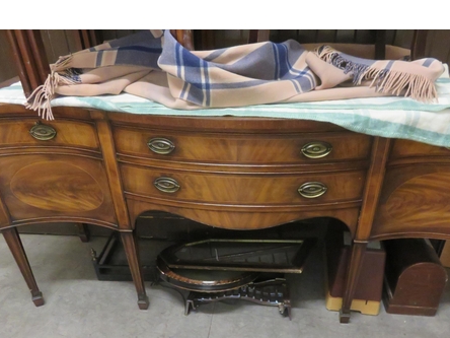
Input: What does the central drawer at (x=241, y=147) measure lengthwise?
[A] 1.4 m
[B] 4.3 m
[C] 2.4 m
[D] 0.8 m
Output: D
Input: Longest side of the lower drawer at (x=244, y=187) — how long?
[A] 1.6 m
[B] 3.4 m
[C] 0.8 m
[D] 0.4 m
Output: C
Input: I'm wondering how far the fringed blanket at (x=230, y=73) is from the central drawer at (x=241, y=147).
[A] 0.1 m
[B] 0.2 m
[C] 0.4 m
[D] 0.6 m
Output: B
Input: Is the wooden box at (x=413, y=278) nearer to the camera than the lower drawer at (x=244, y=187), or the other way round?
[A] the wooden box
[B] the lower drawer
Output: B
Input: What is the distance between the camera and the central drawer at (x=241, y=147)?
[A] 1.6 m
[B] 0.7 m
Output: A
